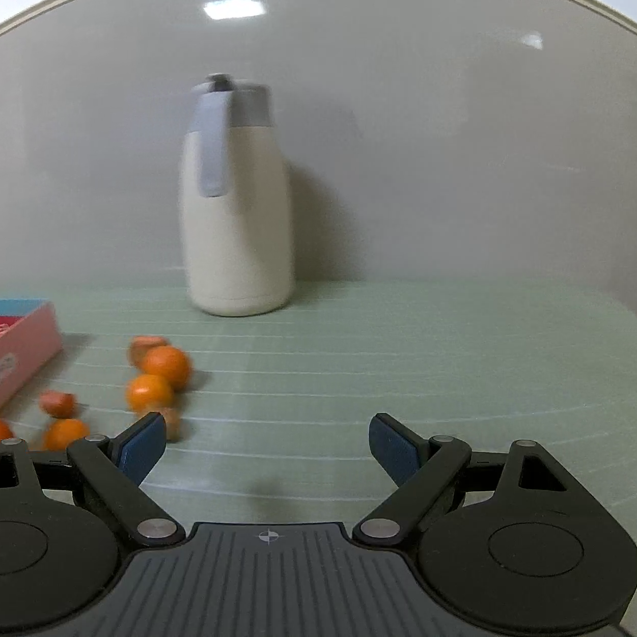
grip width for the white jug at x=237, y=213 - 12.0 cm
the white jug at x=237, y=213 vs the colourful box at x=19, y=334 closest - the colourful box
